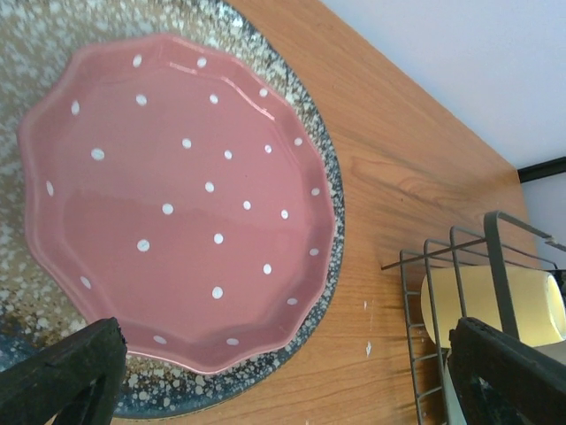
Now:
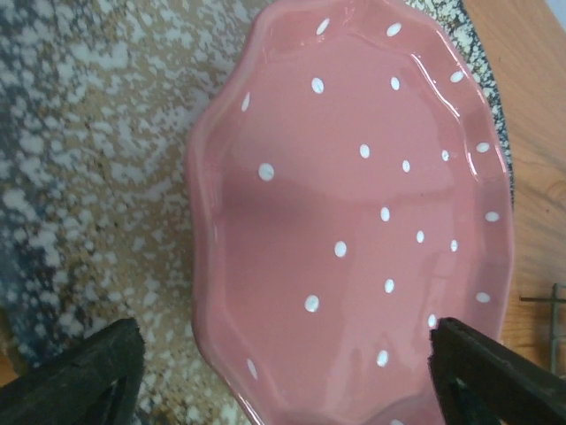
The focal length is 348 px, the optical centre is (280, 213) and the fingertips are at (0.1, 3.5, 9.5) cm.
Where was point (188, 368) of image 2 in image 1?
[39, 291]
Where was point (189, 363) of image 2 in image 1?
[40, 287]
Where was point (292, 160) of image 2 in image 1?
[120, 148]
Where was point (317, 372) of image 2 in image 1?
[151, 295]
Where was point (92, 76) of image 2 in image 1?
out of view
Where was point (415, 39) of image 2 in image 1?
[222, 68]
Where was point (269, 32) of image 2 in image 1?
[84, 63]
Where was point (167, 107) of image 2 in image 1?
[17, 114]
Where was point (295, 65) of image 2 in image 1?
[120, 86]
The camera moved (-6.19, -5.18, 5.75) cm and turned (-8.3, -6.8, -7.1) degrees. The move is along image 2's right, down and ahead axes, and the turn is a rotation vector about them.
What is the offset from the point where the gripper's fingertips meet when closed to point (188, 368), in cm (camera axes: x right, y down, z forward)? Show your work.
Match in image 1: (39, 291)
Lens distortion: small
With the camera's turn undone = (39, 291) rotated by (8.3, 6.8, 7.1) degrees = (95, 211)
Shift in y = 211 - 368 = -157 px
Pixels from centre = 211 - 213 = -2 px
Depth = (focal length * move down - pixels from centre * move ahead) / shift = (348 * (-5.18) - (-2) * 5.75) / (-157) = (-1802.64 - (-11.5)) / (-157) = -1791.14 / (-157) = 11.4 cm
Right of the camera = (x - centre x) * depth / focal length = (188 - 280) * 11.4 / 348 = -3.0 cm
Down from the camera = (y - centre y) * depth / focal length = (368 - 213) * 11.4 / 348 = 5.1 cm
Offset = (right, down, depth) - fingertips = (-3.0, 5.1, 11.4) - (0.1, 3.5, 9.5) = (-3.1, 1.6, 1.9) cm
Between the fingers? no
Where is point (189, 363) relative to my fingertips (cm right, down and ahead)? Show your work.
Match in image 1: (40, 287)
Lens distortion: small
With the camera's turn undone = (40, 287) rotated by (8.3, 6.8, 7.1) degrees = (96, 207)
Shift in y = 207 - 363 = -156 px
Pixels from centre = 207 - 213 = -6 px
Depth = (focal length * move down - pixels from centre * move ahead) / shift = (348 * (-5.18) - (-6) * 5.75) / (-156) = (-1802.64 - (-34.5)) / (-156) = -1768.14 / (-156) = 11.3 cm
Right of the camera = (x - centre x) * depth / focal length = (189 - 280) * 11.3 / 348 = -3.0 cm
Down from the camera = (y - centre y) * depth / focal length = (363 - 213) * 11.3 / 348 = 4.9 cm
Offset = (right, down, depth) - fingertips = (-3.0, 4.9, 11.3) - (0.1, 3.5, 9.5) = (-3.1, 1.4, 1.8) cm
Between the fingers? no
